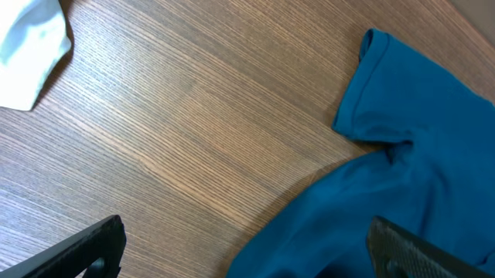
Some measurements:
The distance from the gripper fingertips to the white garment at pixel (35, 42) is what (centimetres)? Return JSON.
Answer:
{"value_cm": 23.0}
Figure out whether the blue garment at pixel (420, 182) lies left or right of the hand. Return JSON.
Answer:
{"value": "right"}
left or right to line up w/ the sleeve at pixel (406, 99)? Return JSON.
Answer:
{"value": "right"}
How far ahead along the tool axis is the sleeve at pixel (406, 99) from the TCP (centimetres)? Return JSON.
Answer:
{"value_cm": 22.2}
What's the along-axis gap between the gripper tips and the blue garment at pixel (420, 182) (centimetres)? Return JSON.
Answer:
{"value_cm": 18.9}
